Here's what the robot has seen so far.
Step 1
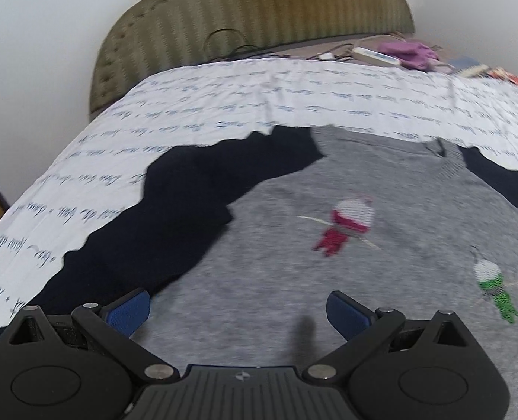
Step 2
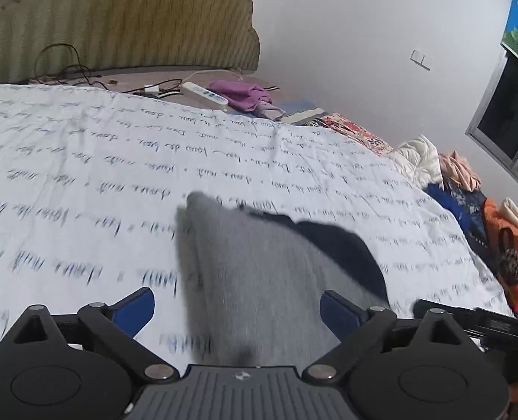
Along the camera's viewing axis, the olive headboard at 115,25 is 0.75 meters out.
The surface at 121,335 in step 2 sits 0.07 meters from the camera.
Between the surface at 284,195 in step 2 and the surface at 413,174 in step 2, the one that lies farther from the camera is the surface at 413,174 in step 2.
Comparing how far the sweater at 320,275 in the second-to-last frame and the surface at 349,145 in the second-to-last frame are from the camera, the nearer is the sweater at 320,275 in the second-to-last frame.
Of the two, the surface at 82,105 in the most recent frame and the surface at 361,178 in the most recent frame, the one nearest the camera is the surface at 82,105 in the most recent frame.
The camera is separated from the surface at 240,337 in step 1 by 0.16 meters.
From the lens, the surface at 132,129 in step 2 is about 0.44 meters away.
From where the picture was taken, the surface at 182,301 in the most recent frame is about 0.22 meters away.
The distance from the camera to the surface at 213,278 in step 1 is 0.20 meters.
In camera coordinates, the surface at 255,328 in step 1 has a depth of 0.16 meters.
